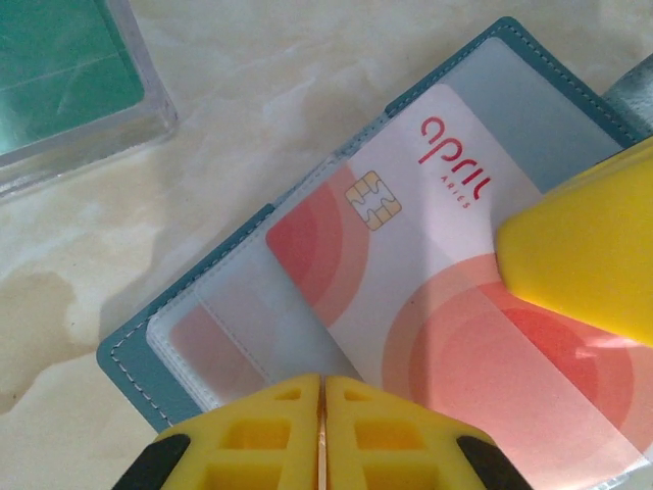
Operator: camera distance: pixel (131, 47) less than pixel (350, 22)? (Y/N)
Robot: Y
Operator: Pixel (484, 438) is how far from the camera (cm)? Number only.
Robot: 6.4
Operator: From where the camera stands, is pixel (249, 327) or pixel (319, 64) closer?
Robot: pixel (249, 327)
Operator: Tell me how far into the scene pixel (137, 415) sits, measured from the camera. Give it in cm. Number only.
Robot: 9.7
